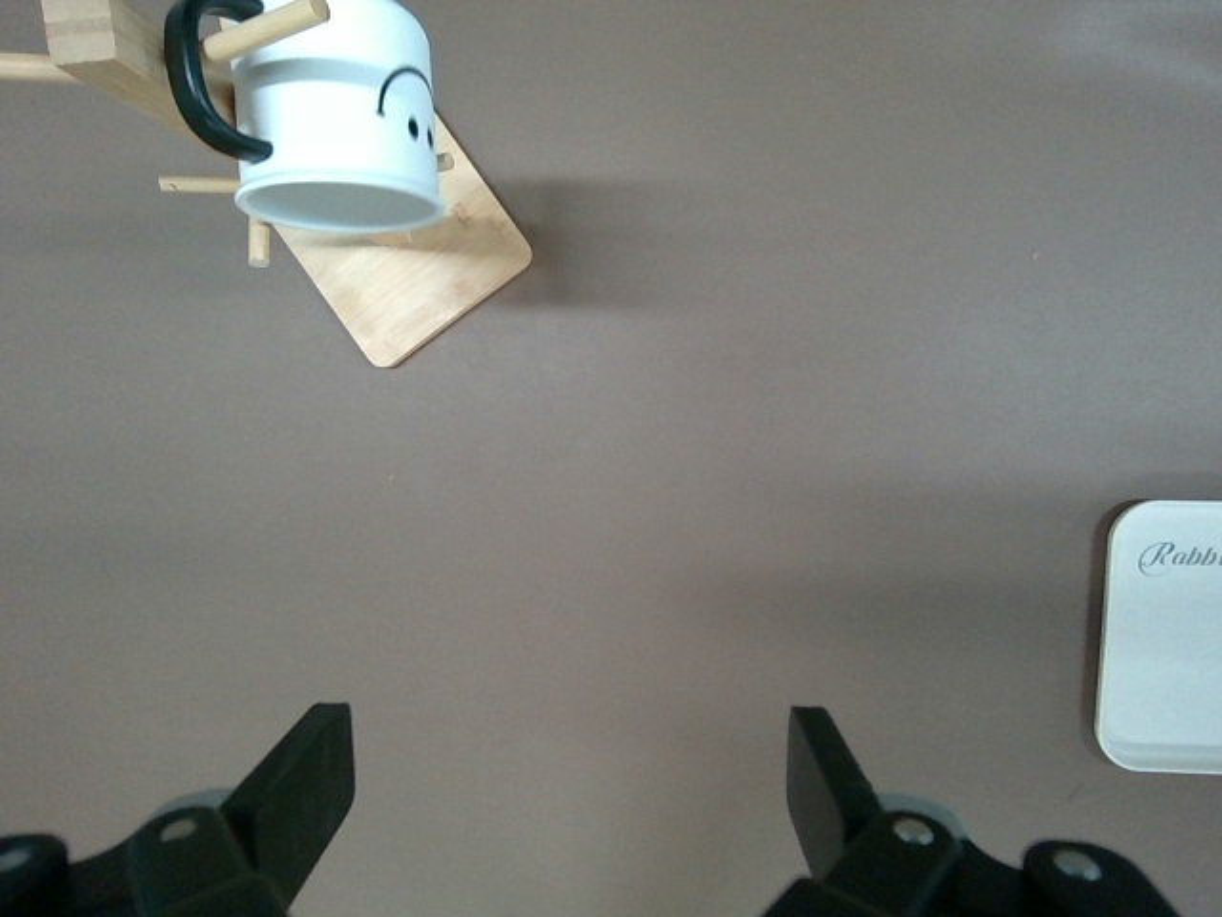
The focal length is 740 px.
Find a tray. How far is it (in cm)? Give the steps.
Location: (1165, 660)
Edge pixels: (1157, 501), (1157, 772)
Size in pixels = 772 - 501 = 271 px
True size ≈ 22.2 cm
Distance from the camera = focal length · true size / size in pixels = 740 · 22.2 / 271 = 60.6 cm
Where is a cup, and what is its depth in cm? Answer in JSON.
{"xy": [333, 115], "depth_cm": 31.2}
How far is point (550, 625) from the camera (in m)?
0.623
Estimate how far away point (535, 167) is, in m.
0.590
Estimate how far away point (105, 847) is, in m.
0.667
